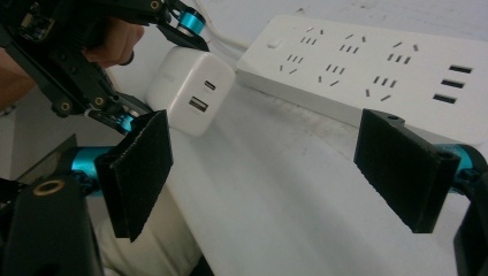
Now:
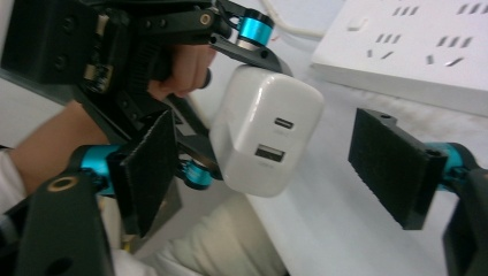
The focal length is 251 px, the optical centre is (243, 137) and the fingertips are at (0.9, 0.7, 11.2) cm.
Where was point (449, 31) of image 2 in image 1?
[332, 61]
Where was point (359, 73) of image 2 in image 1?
[272, 82]
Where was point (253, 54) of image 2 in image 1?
[189, 39]
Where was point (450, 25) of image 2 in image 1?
[334, 57]
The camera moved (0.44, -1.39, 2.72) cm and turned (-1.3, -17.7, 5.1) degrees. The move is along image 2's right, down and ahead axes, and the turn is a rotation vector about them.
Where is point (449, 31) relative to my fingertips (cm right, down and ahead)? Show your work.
Same point in image 1: (332, 61)
Lens distortion: small, but the parallax is too slight for a reliable depth
Depth by eye ≈ 16.1 cm
Right of the camera = (x − centre x) × depth / focal length = (449 − 243) × 16.1 / 251 = 13.2 cm
Down from the camera = (y − centre y) × depth / focal length = (31 − 137) × 16.1 / 251 = -6.8 cm
From the fingertips = (right, down, depth) − fingertips = (13.2, -6.8, 16.1) − (0.9, 0.7, 11.2) = (12.3, -7.5, 4.9) cm
Between the fingers? no
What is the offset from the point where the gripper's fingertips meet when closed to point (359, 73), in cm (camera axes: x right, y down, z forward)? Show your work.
Same point in image 1: (272, 82)
Lens distortion: small
Without the rotation = (272, 82) rotated by (1.3, 17.7, -5.1) degrees = (351, 65)
Shift in x = 351 − 359 = -8 px, too small to triangulate
Depth by eye ≈ 19.5 cm
Right of the camera ≈ 9.1 cm
Down from the camera ≈ -5.1 cm
From the fingertips = (right, down, depth) − fingertips = (9.1, -5.1, 19.5) − (0.9, 0.7, 11.2) = (8.2, -5.8, 8.3) cm
Between the fingers? no
